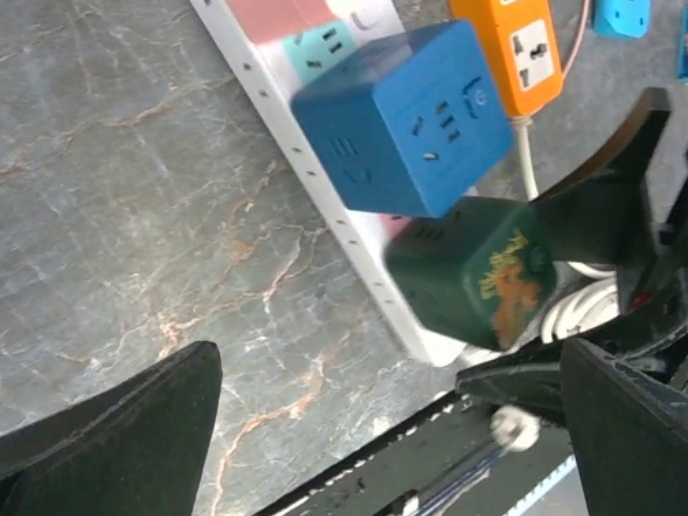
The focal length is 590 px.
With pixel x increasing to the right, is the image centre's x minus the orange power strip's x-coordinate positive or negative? negative
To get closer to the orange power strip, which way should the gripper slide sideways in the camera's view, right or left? right
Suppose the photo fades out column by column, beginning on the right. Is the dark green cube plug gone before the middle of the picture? yes
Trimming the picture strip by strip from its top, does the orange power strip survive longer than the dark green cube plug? no
